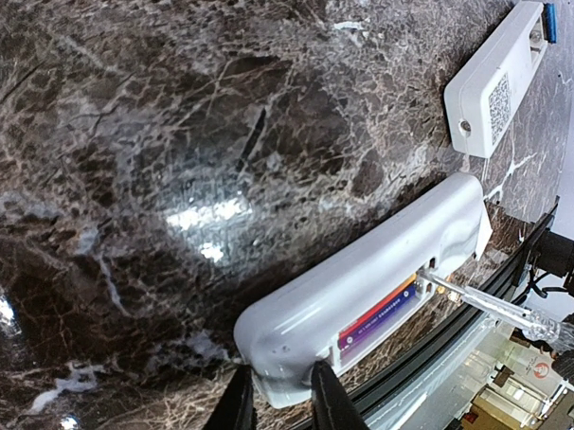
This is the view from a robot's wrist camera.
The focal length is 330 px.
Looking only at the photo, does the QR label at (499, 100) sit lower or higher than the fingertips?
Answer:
higher
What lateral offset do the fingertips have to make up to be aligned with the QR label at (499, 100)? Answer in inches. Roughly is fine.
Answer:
right by 4
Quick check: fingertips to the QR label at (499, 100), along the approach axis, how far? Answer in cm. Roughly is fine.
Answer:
6
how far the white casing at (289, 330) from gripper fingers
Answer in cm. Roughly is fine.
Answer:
2
